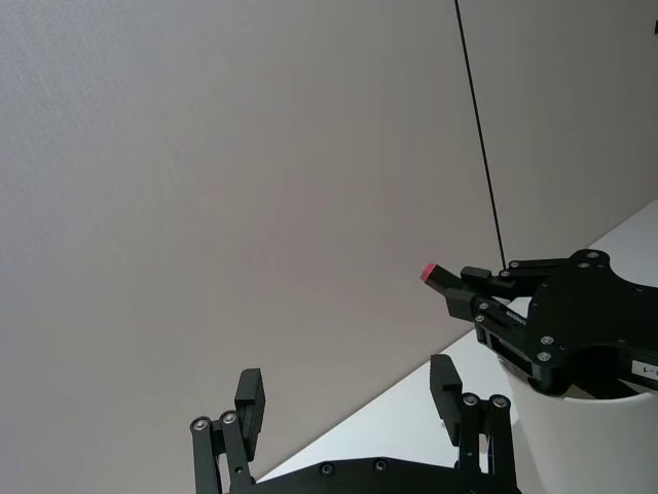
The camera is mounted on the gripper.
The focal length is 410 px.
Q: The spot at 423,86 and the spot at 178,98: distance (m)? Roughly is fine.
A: 0.23 m
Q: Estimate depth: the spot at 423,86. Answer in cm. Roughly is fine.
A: I'd estimate 40 cm.
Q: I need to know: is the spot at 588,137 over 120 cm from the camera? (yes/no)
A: no
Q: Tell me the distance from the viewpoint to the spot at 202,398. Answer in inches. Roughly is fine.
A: 13 in, roughly.
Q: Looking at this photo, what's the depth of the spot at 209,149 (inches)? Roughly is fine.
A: That's 12 in.
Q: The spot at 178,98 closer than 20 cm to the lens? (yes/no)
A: no
